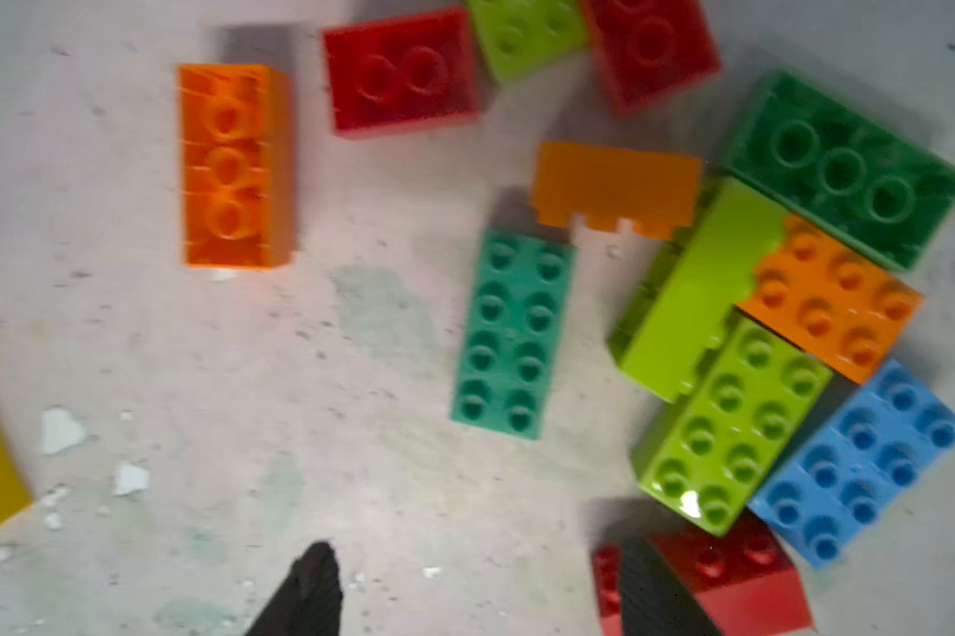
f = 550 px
> Report the horizontal and vertical correction that brings the gripper in line with the single orange brick at (235,165).
A: right 3.4 inches, up 0.9 inches
B: left 3.4 inches, up 0.9 inches
C: left 3.4 inches, down 0.9 inches
D: right 3.4 inches, down 0.9 inches
B
> Left/right offset of the red brick at (733,581) with respect to the end effector?
A: right 3.3 inches
B: left 3.3 inches
A
> how far till the fingertips are even with the red brick at (733,581)
A: 8.2 inches
B: 3.2 inches
C: 5.2 inches
D: 2.0 inches
D
> Depth reading at the single orange brick at (235,165)?
A: 7.9 inches
B: 2.8 inches
C: 4.7 inches
A
> From the camera's perspective on the wrist, up or down to point at the red brick at (733,581)?
A: up
B: down
B
